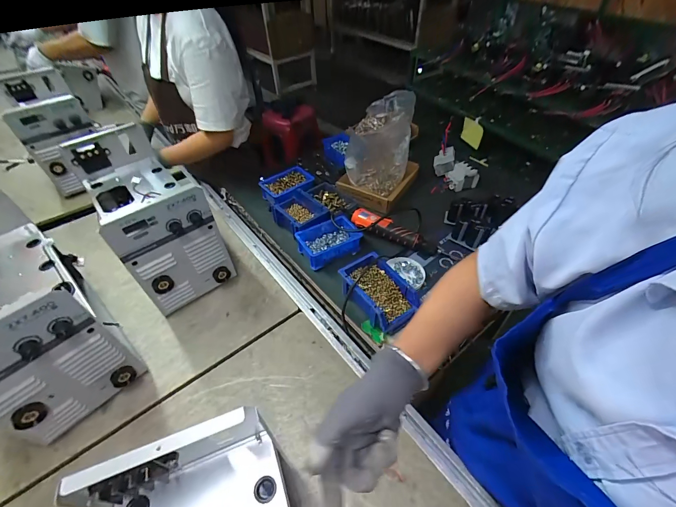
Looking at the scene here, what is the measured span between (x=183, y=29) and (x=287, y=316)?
2.384ft

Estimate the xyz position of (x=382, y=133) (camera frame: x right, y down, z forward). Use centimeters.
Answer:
(13.2, -35.8, 95.1)

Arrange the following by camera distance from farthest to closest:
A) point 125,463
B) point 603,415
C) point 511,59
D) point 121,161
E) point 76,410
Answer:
point 511,59
point 121,161
point 76,410
point 125,463
point 603,415

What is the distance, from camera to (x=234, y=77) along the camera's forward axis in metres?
0.90

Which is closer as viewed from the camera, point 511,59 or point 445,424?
point 445,424

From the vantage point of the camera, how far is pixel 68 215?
0.97 m

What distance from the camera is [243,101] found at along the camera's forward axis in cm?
101.3

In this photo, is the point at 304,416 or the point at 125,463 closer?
the point at 125,463

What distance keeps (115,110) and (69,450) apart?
5.521 ft

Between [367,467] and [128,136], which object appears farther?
[128,136]

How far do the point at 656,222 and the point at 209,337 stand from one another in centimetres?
70.4

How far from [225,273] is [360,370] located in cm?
37.7

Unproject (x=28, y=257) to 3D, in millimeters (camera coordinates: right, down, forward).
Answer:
(-603, 8, 623)

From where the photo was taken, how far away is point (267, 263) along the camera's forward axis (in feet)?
2.73

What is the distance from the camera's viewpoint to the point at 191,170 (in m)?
1.11

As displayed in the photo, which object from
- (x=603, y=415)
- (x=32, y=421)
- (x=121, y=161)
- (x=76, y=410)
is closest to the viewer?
(x=603, y=415)

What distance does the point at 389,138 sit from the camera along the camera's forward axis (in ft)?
3.24

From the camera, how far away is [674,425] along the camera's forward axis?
168mm

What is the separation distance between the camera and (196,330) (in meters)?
0.69

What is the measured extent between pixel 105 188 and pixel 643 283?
3.315ft

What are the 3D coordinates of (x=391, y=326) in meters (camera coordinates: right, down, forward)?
(0.105, 0.144, 0.628)

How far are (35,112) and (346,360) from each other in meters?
1.08

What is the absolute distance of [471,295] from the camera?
0.40 m
